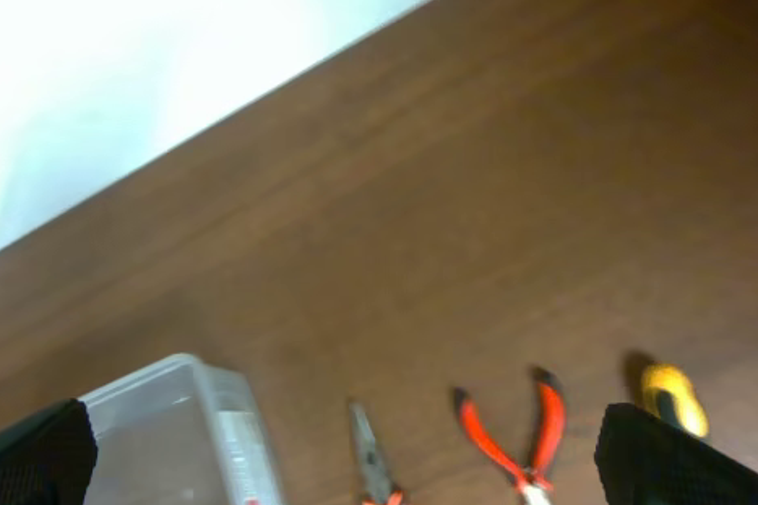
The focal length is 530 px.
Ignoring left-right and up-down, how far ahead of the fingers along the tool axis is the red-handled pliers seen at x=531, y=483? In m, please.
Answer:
0.206 meters
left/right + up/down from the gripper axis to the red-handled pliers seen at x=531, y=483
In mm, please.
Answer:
138 millimeters to the right, 257 millimeters down
